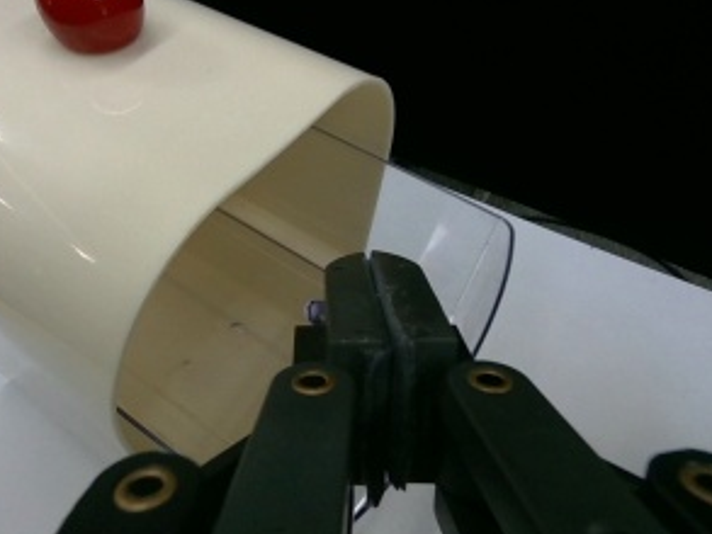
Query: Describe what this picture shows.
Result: A dark robotic gripper with closed fingers is in front of a glossy cream casing with an open end, a clear curved plastic piece sticking out of it and a red rounded object on top, all on a white surface against a dark background.
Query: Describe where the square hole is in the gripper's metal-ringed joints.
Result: The holes in the gripper's metal-ringed joints are round, not square.
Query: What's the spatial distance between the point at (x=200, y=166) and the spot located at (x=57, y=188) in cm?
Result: 3.3
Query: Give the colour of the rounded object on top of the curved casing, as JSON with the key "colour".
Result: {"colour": "red"}
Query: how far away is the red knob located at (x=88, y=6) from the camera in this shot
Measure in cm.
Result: 11.9
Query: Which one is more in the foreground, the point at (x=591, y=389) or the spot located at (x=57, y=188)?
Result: spot located at (x=57, y=188)
